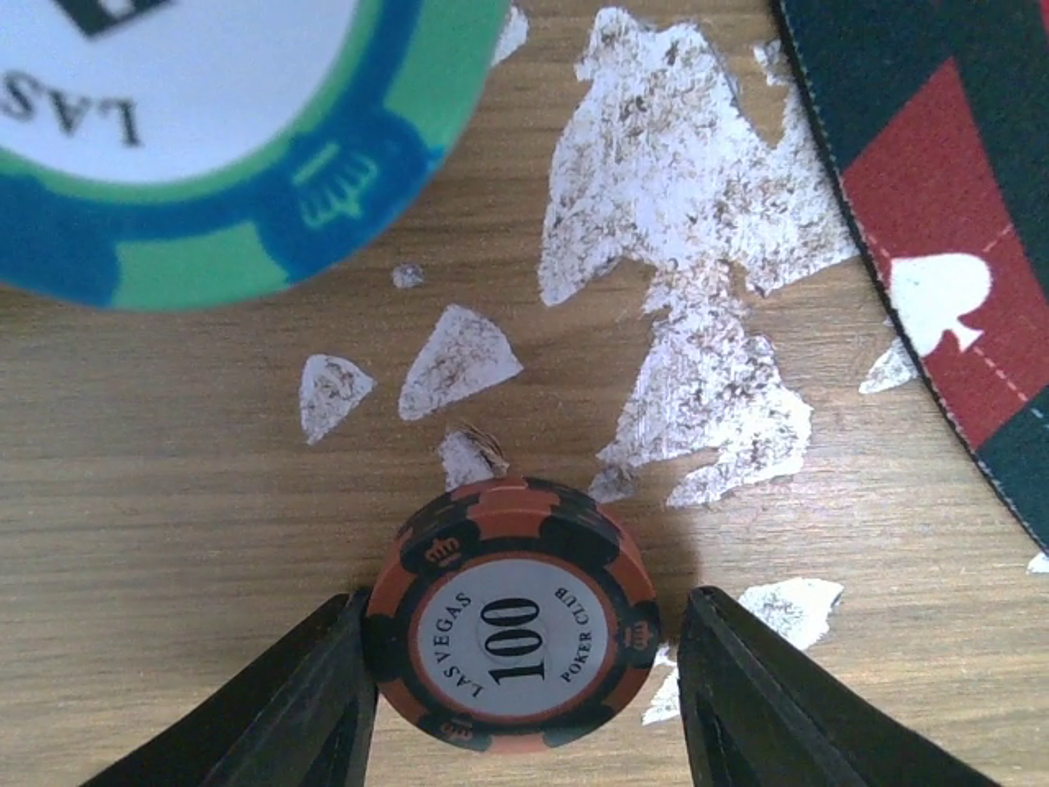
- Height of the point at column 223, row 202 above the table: 4.5 cm
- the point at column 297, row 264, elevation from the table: 4.5 cm
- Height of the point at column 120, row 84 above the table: 4.5 cm
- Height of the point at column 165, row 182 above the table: 4.5 cm
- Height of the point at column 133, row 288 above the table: 4.5 cm
